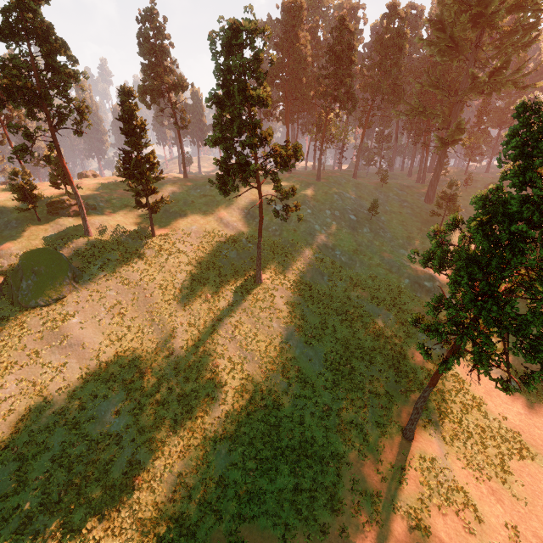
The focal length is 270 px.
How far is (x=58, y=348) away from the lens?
76.7ft

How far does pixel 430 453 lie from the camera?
69.8 feet

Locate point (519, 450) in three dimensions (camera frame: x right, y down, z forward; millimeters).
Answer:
(20167, 14513, 22062)

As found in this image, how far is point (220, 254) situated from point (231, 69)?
66.6 ft

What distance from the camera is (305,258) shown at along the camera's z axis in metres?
37.8

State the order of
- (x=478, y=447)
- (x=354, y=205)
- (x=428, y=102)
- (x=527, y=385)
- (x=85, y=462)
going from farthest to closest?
(x=428, y=102)
(x=354, y=205)
(x=478, y=447)
(x=85, y=462)
(x=527, y=385)

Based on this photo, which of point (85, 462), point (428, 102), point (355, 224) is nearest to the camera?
point (85, 462)

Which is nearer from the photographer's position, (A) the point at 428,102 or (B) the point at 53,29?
(B) the point at 53,29

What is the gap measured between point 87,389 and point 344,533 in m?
21.5

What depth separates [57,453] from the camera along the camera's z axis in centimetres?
1891

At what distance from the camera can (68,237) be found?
3166 cm

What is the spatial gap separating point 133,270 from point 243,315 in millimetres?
13340

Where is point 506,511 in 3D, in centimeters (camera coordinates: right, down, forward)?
(1640, 1669, 1891)

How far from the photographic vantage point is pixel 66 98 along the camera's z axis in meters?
27.9

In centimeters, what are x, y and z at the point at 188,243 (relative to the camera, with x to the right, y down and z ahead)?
(-1101, -367, 3612)

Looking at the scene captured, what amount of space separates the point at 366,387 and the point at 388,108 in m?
67.8

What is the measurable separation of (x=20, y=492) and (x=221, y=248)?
27.3 meters

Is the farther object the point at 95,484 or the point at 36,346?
the point at 36,346

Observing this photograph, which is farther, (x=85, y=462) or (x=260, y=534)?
(x=85, y=462)

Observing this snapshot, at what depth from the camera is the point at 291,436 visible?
22.2m

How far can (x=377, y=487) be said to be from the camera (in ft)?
65.6

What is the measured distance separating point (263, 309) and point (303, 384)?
29.5 feet

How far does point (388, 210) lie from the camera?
51969 mm
